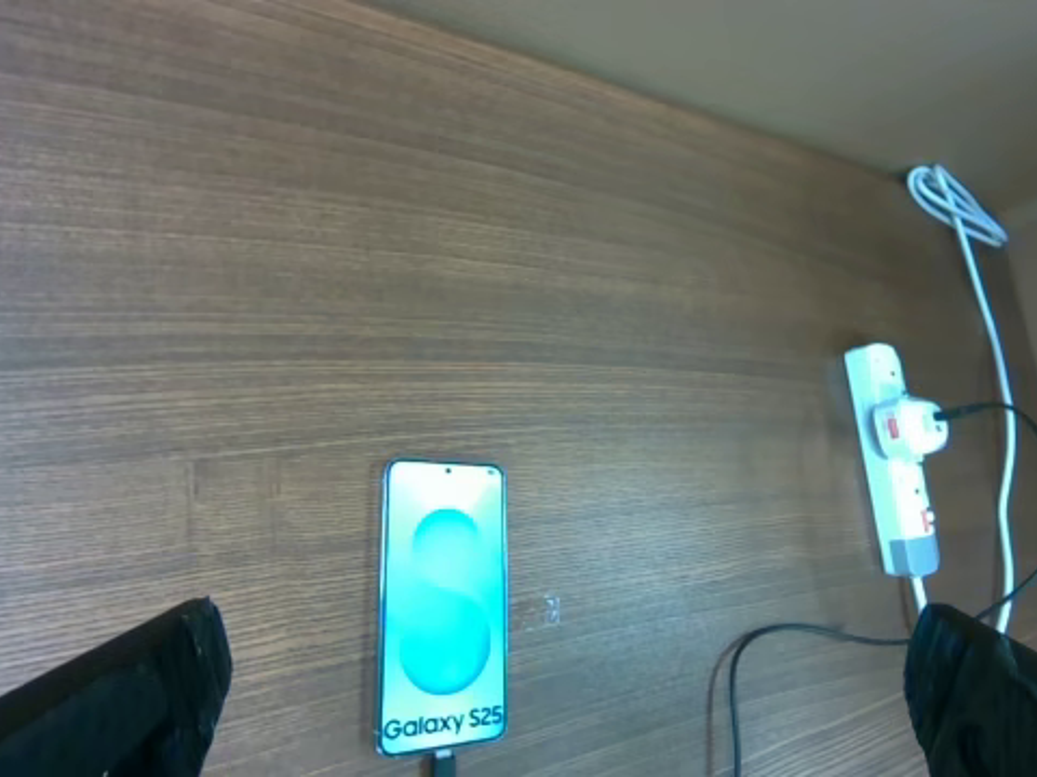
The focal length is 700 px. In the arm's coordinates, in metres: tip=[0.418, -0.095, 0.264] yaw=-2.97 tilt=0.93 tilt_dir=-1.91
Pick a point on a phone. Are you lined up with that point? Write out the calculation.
Phone: pixel (443, 596)
Where the gripper would land if it went straight down: (237, 620)
Gap right in the picture ≈ 0.098 m
Gap up in the picture ≈ 0.013 m
Picture right, in the arm's axes = (cos(yaw), sin(yaw)) = (cos(-2.97), sin(-2.97)) = (-0.985, -0.171)
Picture up, in the arm's axes = (-sin(yaw), cos(yaw)) = (0.171, -0.985)
Move = gap right × picture right + gap up × picture up = 0.098 × (-0.985, -0.171) + 0.013 × (0.171, -0.985) = (-0.094, -0.030) m
New position = tip + move = (0.418, -0.095) + (-0.094, -0.030) = (0.324, -0.125) m
Distance to move = √((-0.094)² + (-0.030)²) = 0.099 m
Lined up (within 0.02 m)? 0.099 ≥ 0.02, so no
